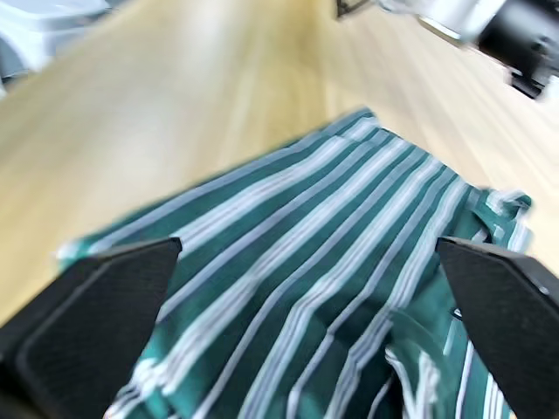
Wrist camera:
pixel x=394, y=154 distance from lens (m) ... 0.271
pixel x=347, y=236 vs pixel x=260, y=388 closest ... pixel x=260, y=388
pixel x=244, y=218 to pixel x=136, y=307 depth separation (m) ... 0.101
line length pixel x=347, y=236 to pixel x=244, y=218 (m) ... 0.077
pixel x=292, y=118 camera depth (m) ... 0.253
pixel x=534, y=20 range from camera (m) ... 0.171
